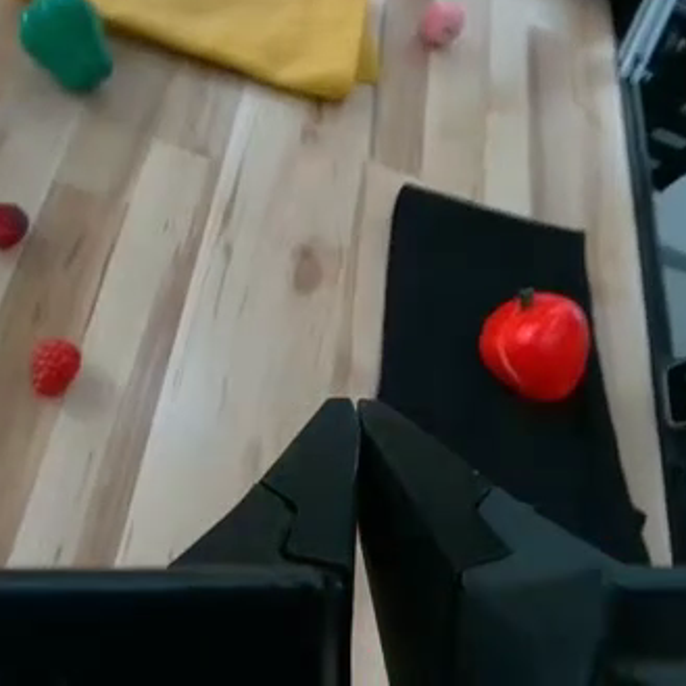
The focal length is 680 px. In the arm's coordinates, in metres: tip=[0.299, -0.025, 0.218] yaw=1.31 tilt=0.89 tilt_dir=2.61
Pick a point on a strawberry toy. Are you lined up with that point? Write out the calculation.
Strawberry toy: at (57, 359)
Spot straight below the gripper: (164, 593)
Offset right in the picture ≈ -0.063 m
Offset up in the picture ≈ 0.097 m
Picture right, in the arm's axes = (cos(yaw), sin(yaw)) = (cos(1.31), sin(1.31)) = (0.258, 0.966)
Picture up, in the arm's axes = (-sin(yaw), cos(yaw)) = (-0.966, 0.258)
Move = offset right * picture right + offset up * picture up = -0.063 * (0.258, 0.966) + 0.097 * (-0.966, 0.258) = (-0.110, -0.036) m
Goal = tip + move = (0.299, -0.025) + (-0.110, -0.036) = (0.189, -0.061) m
Distance to move = sqrt((-0.110)^2 + (-0.036)^2) = 0.116 m
Lined up (within 0.02 m)? 0.116 >= 0.02, so no
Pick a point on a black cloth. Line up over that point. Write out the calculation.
Black cloth: at (470, 255)
Spot straight below the gripper: (164, 593)
Offset right in the picture ≈ 0.173 m
Offset up in the picture ≈ 0.206 m
Picture right, in the arm's axes = (cos(yaw), sin(yaw)) = (cos(1.31), sin(1.31)) = (0.258, 0.966)
Picture up, in the arm's axes = (-sin(yaw), cos(yaw)) = (-0.966, 0.258)
Move = offset right * picture right + offset up * picture up = 0.173 * (0.258, 0.966) + 0.206 * (-0.966, 0.258) = (-0.154, 0.220) m
Goal = tip + move = (0.299, -0.025) + (-0.154, 0.220) = (0.145, 0.195) m
Distance to move = sqrt((-0.154)^2 + 0.220^2) = 0.269 m
Already lined up (within 0.02 m)? 0.269 >= 0.02, so no
